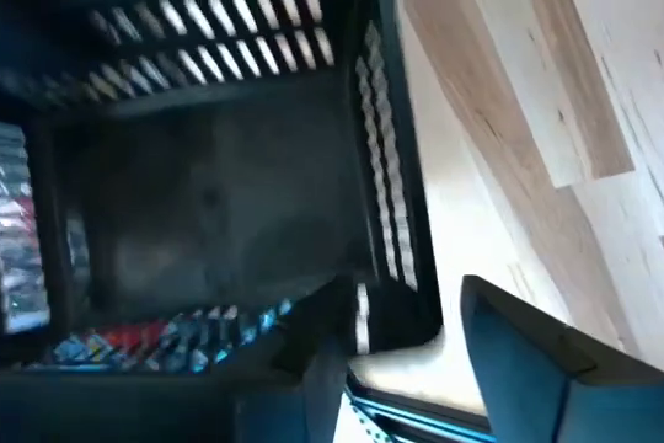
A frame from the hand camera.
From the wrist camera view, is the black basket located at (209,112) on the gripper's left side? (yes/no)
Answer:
yes
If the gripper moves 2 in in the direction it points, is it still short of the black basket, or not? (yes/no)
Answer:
yes
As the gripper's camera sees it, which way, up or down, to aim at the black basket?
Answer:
Shift up, then it points at the black basket.
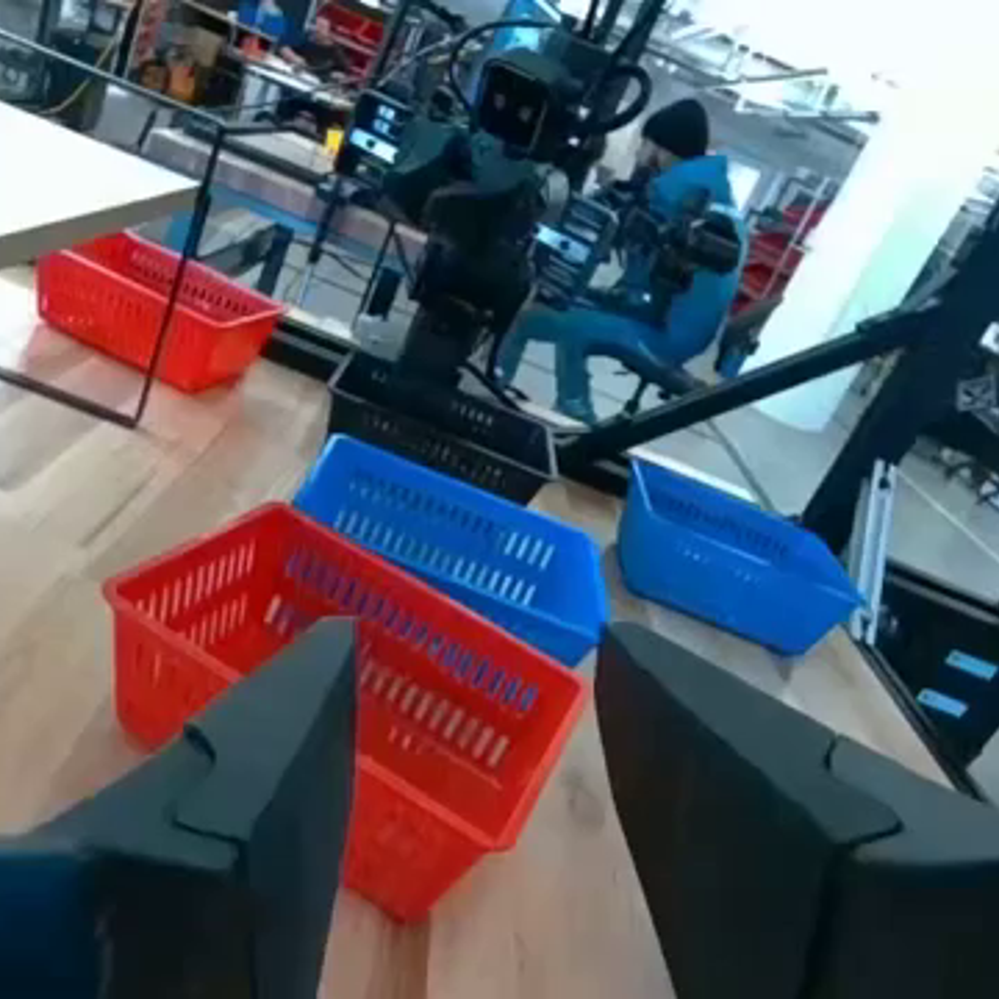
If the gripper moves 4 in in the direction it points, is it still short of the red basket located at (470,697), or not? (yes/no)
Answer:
yes
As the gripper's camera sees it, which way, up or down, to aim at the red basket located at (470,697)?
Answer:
Shift down, then it points at the red basket located at (470,697).
